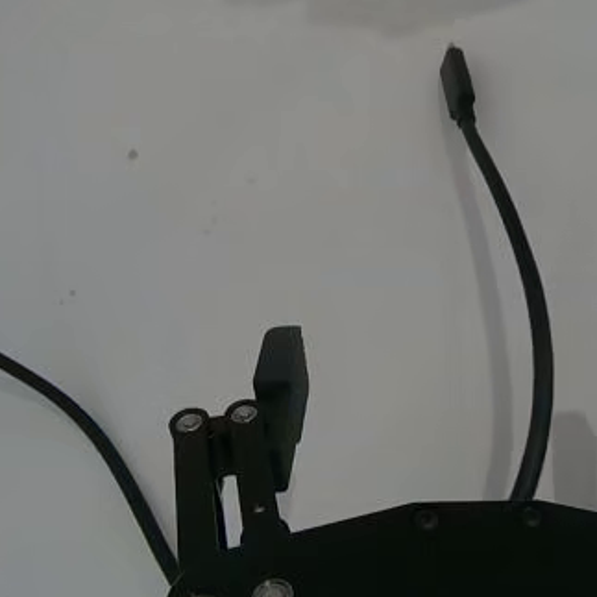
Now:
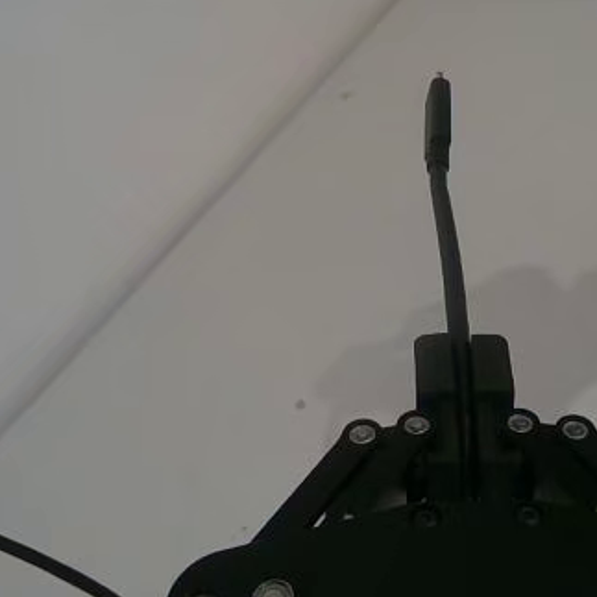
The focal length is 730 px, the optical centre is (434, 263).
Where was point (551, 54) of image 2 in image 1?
out of view
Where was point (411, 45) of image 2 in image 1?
out of view
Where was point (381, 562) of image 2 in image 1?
on the gripper
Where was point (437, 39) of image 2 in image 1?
out of view
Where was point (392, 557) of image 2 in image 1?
on the gripper
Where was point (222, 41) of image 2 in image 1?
out of view
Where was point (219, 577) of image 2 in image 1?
on the gripper
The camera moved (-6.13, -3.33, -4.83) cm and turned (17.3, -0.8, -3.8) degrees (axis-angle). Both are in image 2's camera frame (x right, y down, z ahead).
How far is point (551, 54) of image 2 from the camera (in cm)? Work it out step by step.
In image 1: out of view, so can't triangulate
Depth ~ 55.4 cm
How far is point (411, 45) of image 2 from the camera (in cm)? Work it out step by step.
In image 1: out of view, so can't triangulate
Depth ~ 62.7 cm
